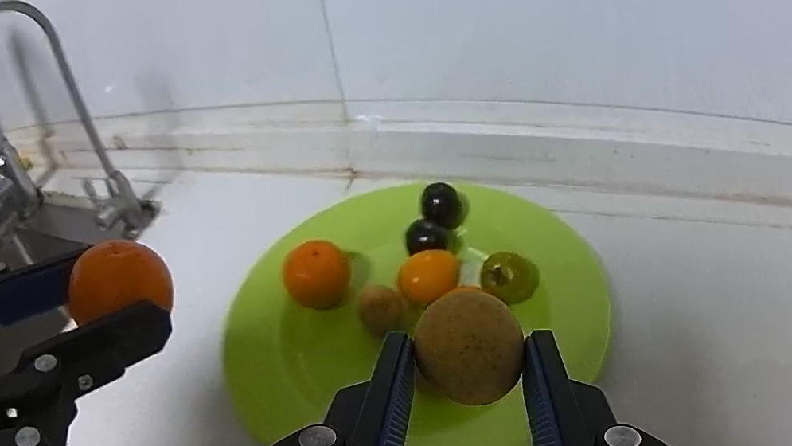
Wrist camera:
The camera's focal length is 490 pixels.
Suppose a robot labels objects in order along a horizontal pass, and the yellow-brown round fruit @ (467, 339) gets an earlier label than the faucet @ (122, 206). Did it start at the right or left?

right

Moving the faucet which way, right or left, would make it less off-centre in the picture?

right

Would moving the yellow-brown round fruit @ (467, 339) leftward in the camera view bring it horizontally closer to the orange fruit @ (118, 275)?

yes

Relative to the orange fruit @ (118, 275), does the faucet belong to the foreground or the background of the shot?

the background

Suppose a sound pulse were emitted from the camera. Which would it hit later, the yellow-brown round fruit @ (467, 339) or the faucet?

the faucet

